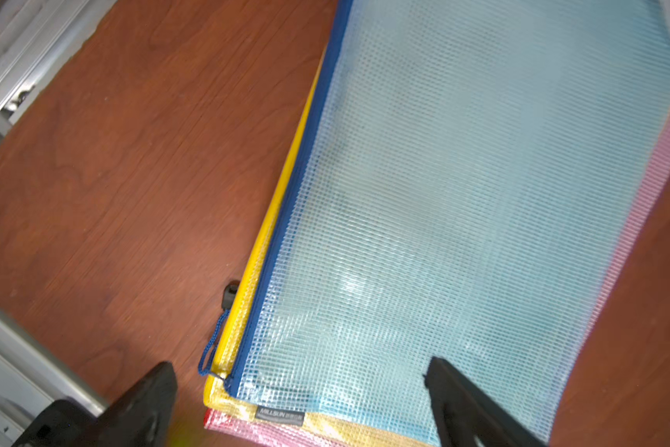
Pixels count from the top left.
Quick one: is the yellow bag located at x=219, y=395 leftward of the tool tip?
Yes.
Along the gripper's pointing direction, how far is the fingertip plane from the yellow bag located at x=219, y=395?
Around 4.2 centimeters.
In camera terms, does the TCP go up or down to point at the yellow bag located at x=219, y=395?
Down.
